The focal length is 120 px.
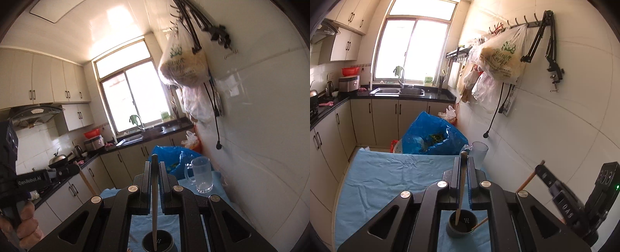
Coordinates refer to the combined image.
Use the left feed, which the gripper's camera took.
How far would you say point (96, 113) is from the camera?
2.132m

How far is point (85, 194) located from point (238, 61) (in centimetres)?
169.1

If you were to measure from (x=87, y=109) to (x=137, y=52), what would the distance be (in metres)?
1.485

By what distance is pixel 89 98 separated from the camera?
80.66 inches

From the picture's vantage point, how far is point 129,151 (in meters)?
1.623

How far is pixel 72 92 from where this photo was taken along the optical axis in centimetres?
155.5

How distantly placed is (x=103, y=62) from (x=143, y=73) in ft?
3.102

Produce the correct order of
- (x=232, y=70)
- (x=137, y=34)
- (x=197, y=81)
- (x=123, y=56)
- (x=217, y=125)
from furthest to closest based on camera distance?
(x=123, y=56) > (x=137, y=34) > (x=217, y=125) > (x=197, y=81) > (x=232, y=70)

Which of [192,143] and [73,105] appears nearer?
[192,143]

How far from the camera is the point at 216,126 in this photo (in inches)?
23.40

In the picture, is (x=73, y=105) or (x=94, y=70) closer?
(x=73, y=105)

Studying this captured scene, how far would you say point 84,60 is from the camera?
5.827ft

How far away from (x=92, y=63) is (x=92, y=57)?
5.95 inches

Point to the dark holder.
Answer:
[159, 242]

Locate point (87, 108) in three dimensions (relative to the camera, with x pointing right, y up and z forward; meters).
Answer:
(-1.276, 0.502, 2.023)

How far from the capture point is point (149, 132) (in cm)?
173.9

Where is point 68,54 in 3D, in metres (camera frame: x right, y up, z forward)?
(-1.451, 1.379, 1.299)

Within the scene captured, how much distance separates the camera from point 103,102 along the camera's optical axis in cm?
209.4

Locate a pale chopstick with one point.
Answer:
[154, 203]
